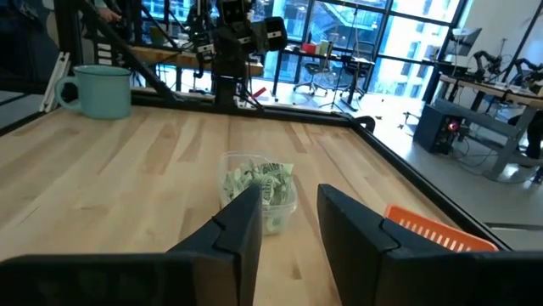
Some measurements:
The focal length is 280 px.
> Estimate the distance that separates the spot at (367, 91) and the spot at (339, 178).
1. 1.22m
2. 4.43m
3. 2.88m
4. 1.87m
2. 4.43m
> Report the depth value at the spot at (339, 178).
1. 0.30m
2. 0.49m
2. 0.49m
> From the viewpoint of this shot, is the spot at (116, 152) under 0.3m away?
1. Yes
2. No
2. No
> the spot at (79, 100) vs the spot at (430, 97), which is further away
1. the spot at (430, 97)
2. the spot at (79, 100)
1. the spot at (430, 97)
